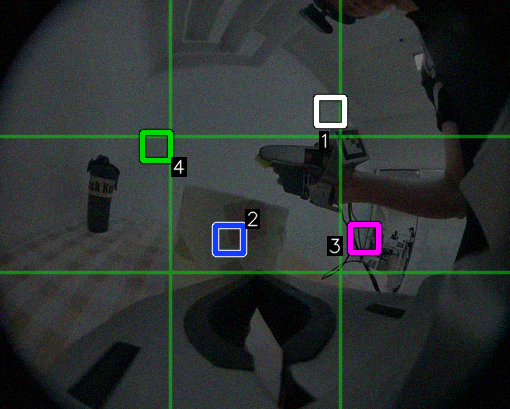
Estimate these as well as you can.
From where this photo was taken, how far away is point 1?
1.051 m
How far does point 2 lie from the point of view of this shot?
0.135 m
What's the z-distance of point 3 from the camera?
1.868 m
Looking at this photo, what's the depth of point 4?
0.441 m
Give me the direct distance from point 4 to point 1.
1.584 m
